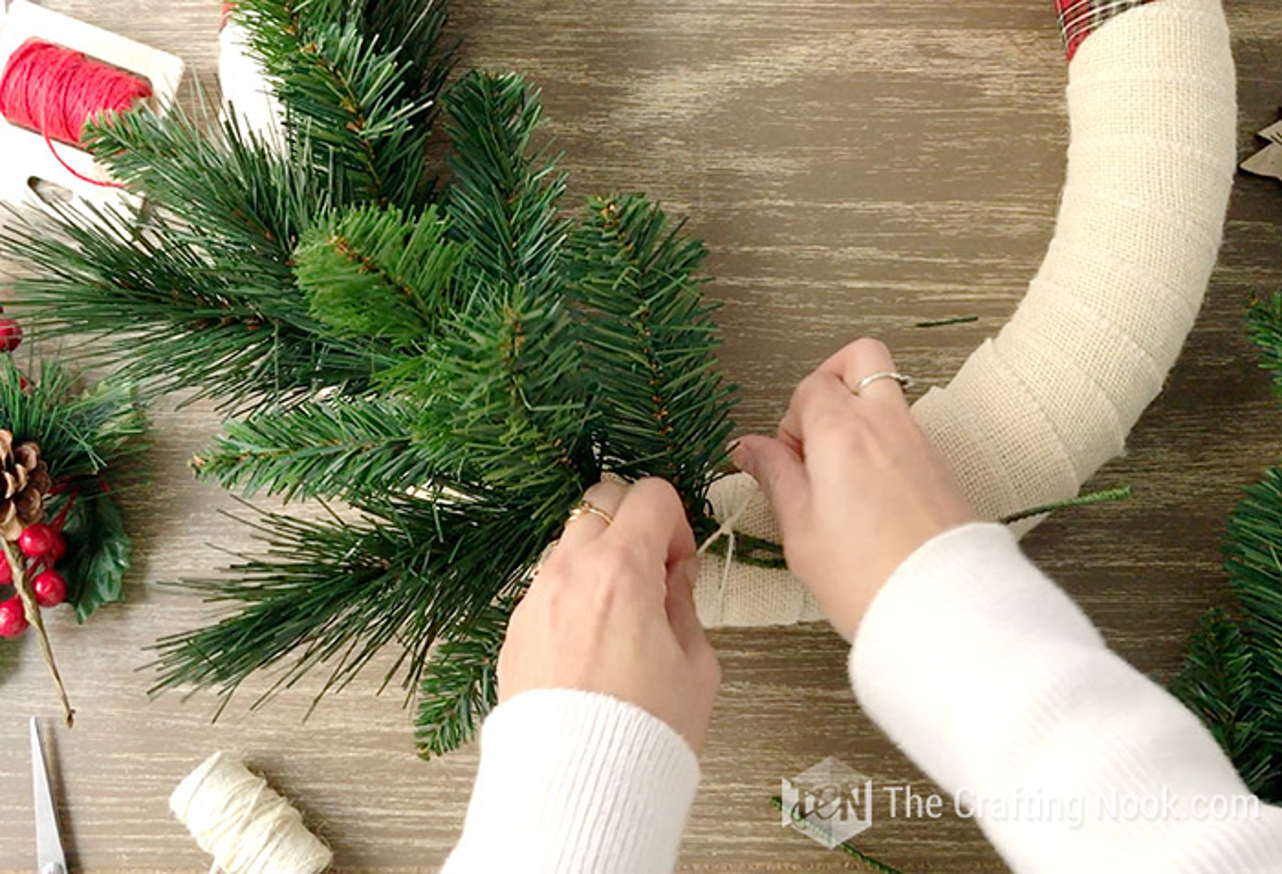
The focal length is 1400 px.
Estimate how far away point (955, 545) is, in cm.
66.0
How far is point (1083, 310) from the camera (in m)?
0.743
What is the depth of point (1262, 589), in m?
0.748
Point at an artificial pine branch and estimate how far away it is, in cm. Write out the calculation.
Pixel: (354, 594)
Edge pixels: (156, 664), (541, 532)
Size in the image = √((541 − 156)² + (664 − 532)²) = 407 px
Real size ≈ 20.0 cm
Distance from the camera = focal length × real size ÷ size in the image = 1400 × 20.0 ÷ 407 = 68.8 cm
